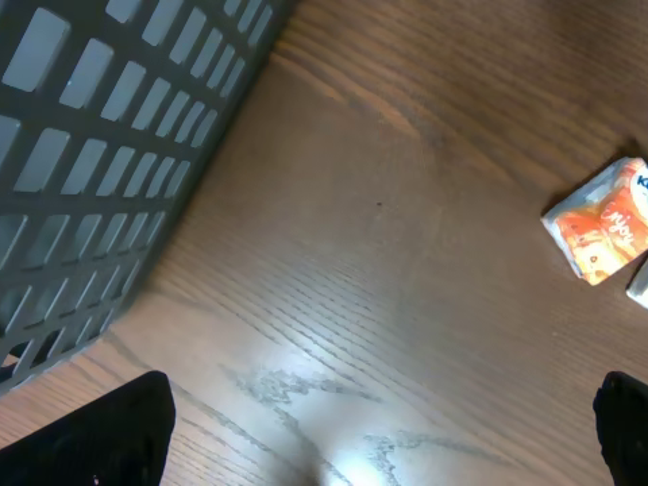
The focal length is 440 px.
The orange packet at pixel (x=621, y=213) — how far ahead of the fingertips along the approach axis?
18.2 centimetres
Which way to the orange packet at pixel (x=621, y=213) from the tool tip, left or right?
right
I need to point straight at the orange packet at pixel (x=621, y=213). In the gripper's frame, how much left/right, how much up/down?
15.1 centimetres to the right, 3.0 centimetres down
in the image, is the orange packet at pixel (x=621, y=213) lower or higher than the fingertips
higher
